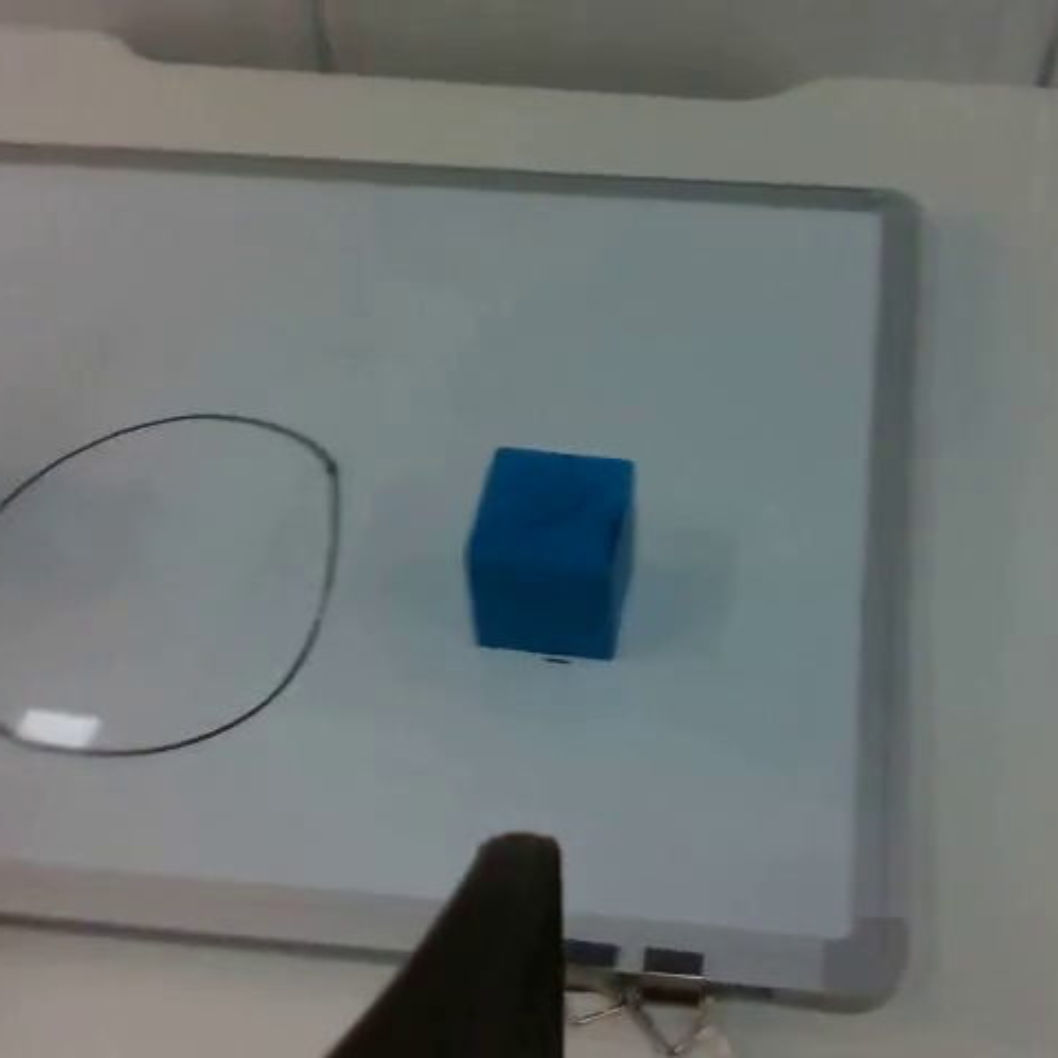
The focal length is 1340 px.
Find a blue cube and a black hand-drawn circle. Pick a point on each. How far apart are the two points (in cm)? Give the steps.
Blue cube: pixel (556, 519), depth ≈ 42.9 cm
Black hand-drawn circle: pixel (305, 441), depth ≈ 53.0 cm
Gap across the image ≈ 10.9 cm
Depth gap = 53.0 - 42.9 = 10.1 cm
Distance = √(gap across the image² + depth gap²) = √(10.9² + 10.1²) = 14.9 cm
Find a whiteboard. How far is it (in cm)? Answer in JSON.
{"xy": [408, 320], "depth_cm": 57.6}
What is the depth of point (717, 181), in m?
0.64
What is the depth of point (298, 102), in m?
0.70
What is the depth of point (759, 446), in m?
0.52
